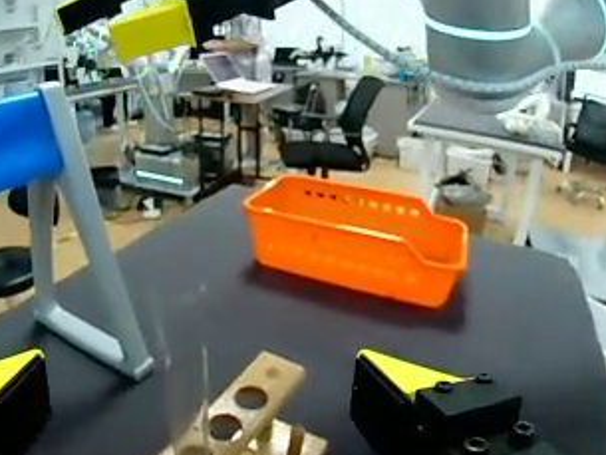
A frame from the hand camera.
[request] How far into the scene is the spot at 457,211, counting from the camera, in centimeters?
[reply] 222.1
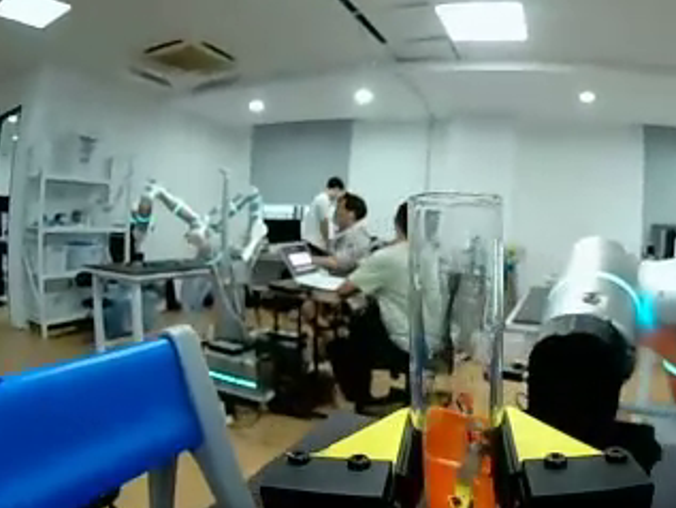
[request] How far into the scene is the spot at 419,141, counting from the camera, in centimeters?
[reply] 537.8
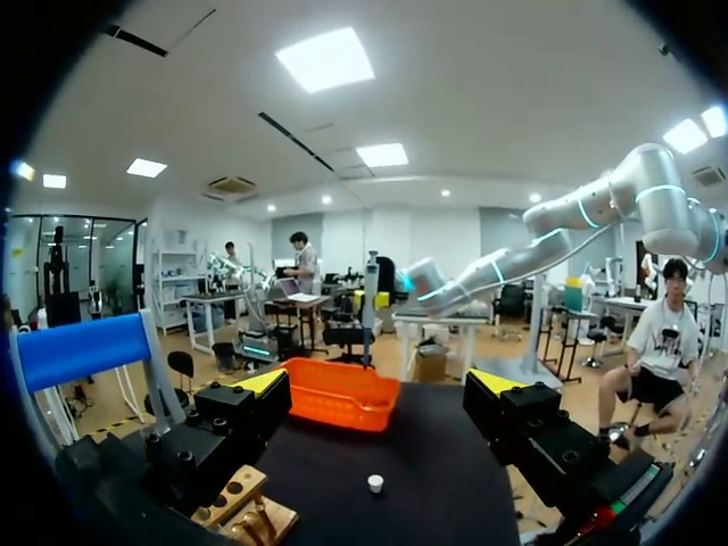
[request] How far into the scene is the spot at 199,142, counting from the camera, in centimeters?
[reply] 191.4
